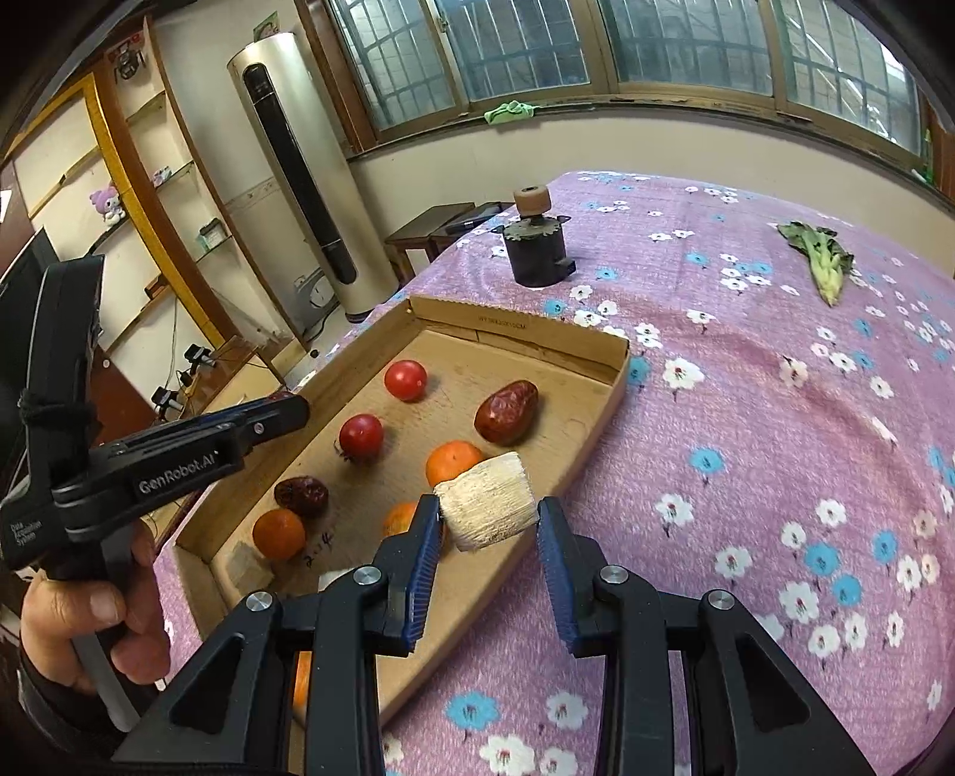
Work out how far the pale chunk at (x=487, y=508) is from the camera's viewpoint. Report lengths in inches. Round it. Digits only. 4
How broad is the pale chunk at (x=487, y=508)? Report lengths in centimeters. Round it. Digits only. 3
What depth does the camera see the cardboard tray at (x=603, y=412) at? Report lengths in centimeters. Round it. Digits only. 19
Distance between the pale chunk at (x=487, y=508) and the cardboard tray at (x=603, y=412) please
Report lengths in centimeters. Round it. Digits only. 10
